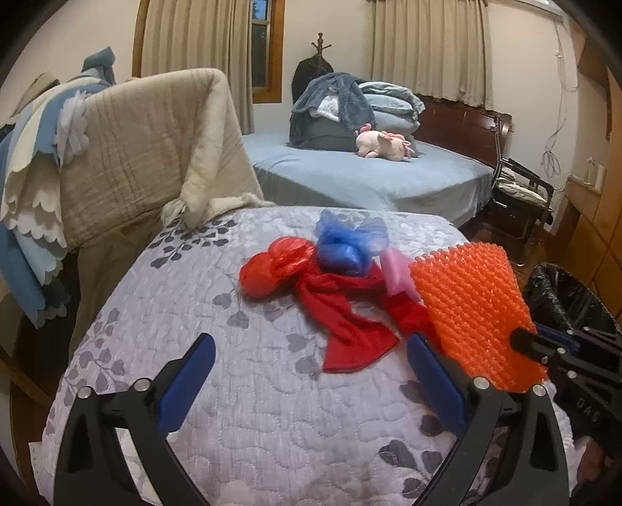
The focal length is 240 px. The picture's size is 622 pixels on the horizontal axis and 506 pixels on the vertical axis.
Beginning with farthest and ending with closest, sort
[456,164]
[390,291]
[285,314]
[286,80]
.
1. [286,80]
2. [456,164]
3. [285,314]
4. [390,291]

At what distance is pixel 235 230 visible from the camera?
378 mm

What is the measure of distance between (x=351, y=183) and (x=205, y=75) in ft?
1.736

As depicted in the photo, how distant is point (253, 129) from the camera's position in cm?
219.2

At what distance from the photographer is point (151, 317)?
0.727 ft

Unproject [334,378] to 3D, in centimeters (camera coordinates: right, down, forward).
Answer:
(2.0, 9.6, 18.6)

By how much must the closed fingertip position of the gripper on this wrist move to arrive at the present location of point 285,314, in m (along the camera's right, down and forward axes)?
(-0.027, 0.016, 0.112)

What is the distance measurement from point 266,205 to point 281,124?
8.306 ft

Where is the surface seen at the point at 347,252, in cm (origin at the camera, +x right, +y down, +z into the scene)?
(4.1, -1.5, 26.3)

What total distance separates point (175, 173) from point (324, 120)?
44.26 inches

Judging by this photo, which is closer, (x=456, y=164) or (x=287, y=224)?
(x=287, y=224)

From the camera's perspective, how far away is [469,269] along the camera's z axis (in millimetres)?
169

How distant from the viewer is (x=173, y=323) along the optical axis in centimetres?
22.0

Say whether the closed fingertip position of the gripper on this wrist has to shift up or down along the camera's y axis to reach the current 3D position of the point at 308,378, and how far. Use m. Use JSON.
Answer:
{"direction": "down", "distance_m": 0.061}

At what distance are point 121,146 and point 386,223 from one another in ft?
1.667

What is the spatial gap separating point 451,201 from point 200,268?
3.841 ft

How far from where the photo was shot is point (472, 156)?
1.745 m

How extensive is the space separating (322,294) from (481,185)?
176.9 centimetres

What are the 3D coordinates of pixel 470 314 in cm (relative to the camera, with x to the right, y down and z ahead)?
(12.3, 3.8, 15.2)

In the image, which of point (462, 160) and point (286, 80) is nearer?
point (462, 160)

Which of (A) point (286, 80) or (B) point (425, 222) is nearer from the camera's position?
(B) point (425, 222)

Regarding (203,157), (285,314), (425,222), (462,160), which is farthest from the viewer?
(462,160)

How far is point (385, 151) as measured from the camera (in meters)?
1.110

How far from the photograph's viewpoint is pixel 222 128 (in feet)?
1.191

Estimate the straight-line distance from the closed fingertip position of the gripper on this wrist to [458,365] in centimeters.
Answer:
8.1

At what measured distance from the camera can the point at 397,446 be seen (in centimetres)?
13.4

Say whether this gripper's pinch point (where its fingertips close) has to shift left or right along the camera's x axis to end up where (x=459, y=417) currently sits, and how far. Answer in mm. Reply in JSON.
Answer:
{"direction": "right", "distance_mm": 50}
